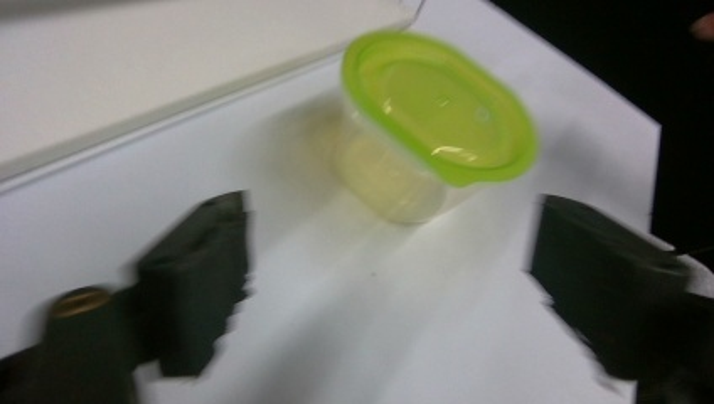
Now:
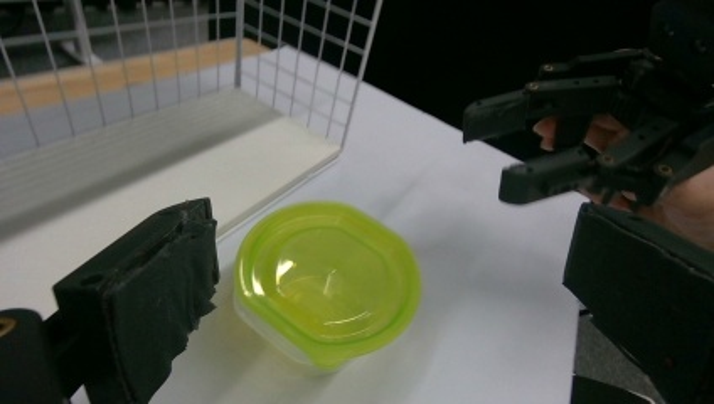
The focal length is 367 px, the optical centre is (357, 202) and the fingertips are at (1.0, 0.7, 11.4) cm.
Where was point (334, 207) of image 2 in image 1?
[439, 46]
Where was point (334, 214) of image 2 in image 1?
[438, 53]
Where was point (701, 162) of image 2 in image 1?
out of view
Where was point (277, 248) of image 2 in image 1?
[380, 69]
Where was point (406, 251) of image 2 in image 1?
[516, 105]
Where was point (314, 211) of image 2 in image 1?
[417, 43]
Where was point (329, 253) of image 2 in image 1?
[435, 89]
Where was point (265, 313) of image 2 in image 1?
[380, 119]
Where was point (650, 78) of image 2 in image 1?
out of view
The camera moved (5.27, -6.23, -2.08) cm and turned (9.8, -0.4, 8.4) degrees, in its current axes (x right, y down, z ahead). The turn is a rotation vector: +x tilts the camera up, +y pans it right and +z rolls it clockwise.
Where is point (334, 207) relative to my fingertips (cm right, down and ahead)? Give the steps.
In image 1: (439, 46)
Lens distortion: small
Without the rotation = (439, 46) rotated by (-9.8, 0.4, -8.4) degrees = (419, 106)
Parallax in y = 106 - 207 = -101 px
Pixels from centre = 106 - 202 = -96 px
Depth = (focal length * move down - pixels from centre * move ahead) / parallax = (367 * (-6.23) - (-96) * (-2.08)) / (-101) = (-2286.41 - 199.68) / (-101) = -2486.09 / (-101) = 24.6 cm
Right of the camera = (x - centre x) * depth / focal length = (334 - 357) * 24.6 / 367 = -1.5 cm
Down from the camera = (y - centre y) * depth / focal length = (207 - 202) * 24.6 / 367 = 0.3 cm
From the fingertips = (right, down, depth) - fingertips = (-1.5, 0.3, 24.6) - (1.0, 0.7, 11.4) = (-2.5, -0.4, 13.2) cm
If I closed now, would that point be between the fingertips? no
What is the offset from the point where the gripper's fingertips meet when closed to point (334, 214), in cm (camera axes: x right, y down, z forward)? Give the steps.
In image 1: (438, 53)
Lens distortion: small
Without the rotation = (438, 53) rotated by (-9.8, 0.4, -8.4) degrees = (419, 112)
Parallax in y = 112 - 214 = -102 px
Pixels from centre = 112 - 202 = -90 px
Depth = (focal length * move down - pixels from centre * move ahead) / parallax = (367 * (-6.23) - (-90) * (-2.08)) / (-102) = (-2286.41 - 187.2) / (-102) = -2473.61 / (-102) = 24.3 cm
Right of the camera = (x - centre x) * depth / focal length = (334 - 357) * 24.3 / 367 = -1.5 cm
Down from the camera = (y - centre y) * depth / focal length = (214 - 202) * 24.3 / 367 = 0.8 cm
From the fingertips = (right, down, depth) - fingertips = (-1.5, 0.8, 24.3) - (1.0, 0.7, 11.4) = (-2.5, 0.1, 12.9) cm
If I closed now, would that point be between the fingertips? no
